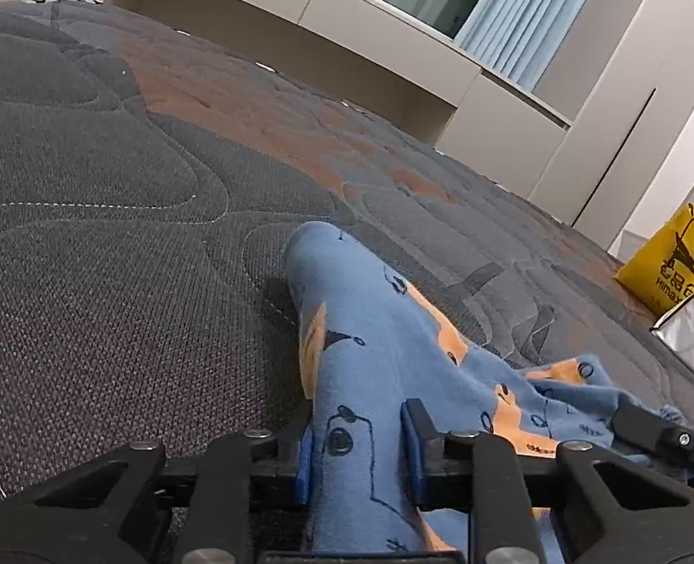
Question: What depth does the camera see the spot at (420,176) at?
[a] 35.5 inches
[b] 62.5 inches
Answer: a

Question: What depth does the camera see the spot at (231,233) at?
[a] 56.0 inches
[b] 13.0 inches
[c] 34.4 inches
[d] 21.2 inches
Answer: b

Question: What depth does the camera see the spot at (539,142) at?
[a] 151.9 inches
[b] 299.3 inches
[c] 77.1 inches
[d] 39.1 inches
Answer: c

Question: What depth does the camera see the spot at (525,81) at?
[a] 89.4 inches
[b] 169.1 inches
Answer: a

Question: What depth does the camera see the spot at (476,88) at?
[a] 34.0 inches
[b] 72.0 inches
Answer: b

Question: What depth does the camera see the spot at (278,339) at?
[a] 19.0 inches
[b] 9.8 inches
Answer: b

